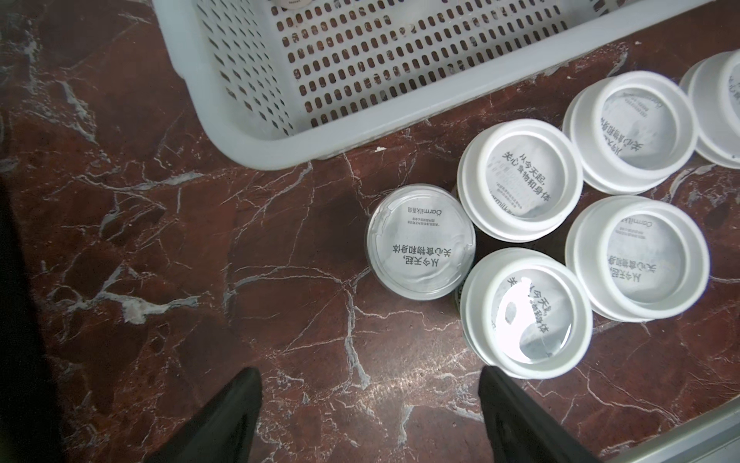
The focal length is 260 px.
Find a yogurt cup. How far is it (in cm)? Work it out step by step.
Location: (420, 237)
Opposite edges: (395, 292), (446, 191)
Size in the image = √((446 - 395)² + (292 - 191)²) = 113 px
Actual size ≈ 6.9 cm
Distance from the camera = focal length · actual size / size in the image = 260 · 6.9 / 113 = 15.9 cm
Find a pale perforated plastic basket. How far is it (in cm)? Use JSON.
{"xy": [317, 78], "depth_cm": 23.7}
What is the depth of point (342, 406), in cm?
21.6
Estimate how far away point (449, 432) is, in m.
0.213
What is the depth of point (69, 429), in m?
0.214
